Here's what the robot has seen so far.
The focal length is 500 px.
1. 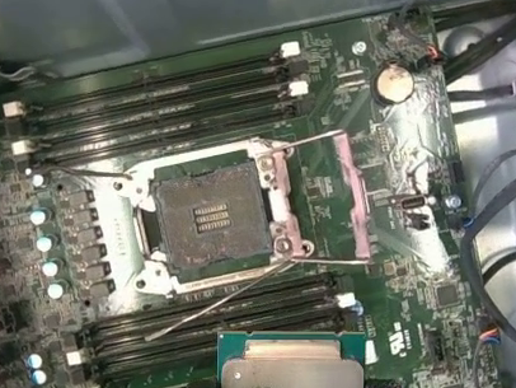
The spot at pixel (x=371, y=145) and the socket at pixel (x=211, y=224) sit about 100 mm from each other.
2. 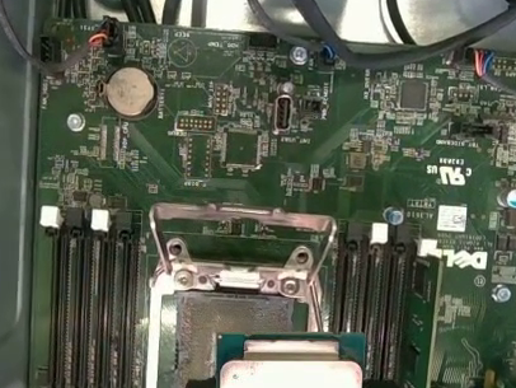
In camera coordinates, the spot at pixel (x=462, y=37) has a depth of 214 mm.
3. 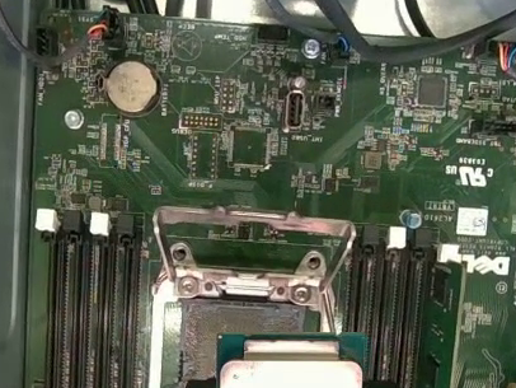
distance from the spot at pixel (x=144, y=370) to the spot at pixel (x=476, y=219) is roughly 156 mm
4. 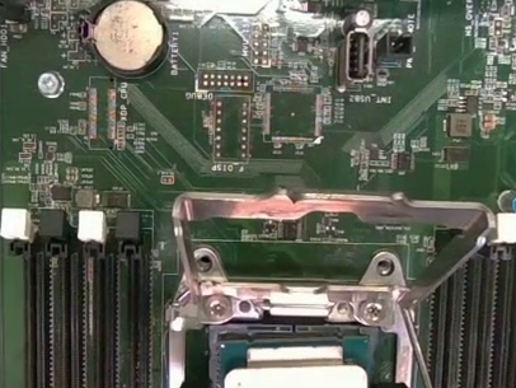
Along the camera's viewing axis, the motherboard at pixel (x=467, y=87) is 155 mm out.
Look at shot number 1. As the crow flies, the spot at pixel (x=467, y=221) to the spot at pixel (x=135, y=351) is 197 mm.
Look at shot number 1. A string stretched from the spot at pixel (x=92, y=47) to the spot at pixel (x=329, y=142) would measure 133 mm.
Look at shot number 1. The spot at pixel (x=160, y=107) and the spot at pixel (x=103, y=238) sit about 80 mm from each other.
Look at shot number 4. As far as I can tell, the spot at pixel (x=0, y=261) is 151 mm from the camera.
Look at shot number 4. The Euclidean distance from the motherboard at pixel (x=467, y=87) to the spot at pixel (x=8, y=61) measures 139 mm.
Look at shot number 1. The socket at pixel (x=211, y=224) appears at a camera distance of 279 mm.
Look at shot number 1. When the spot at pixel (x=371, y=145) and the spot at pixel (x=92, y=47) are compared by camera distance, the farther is the spot at pixel (x=371, y=145).
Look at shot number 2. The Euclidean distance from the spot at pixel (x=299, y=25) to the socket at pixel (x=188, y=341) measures 152 mm.
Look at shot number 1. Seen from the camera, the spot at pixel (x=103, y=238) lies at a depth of 282 mm.
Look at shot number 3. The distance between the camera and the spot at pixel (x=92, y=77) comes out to 207 mm.
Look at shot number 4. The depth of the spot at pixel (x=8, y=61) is 151 mm.
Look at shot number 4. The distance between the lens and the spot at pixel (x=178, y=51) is 152 mm.
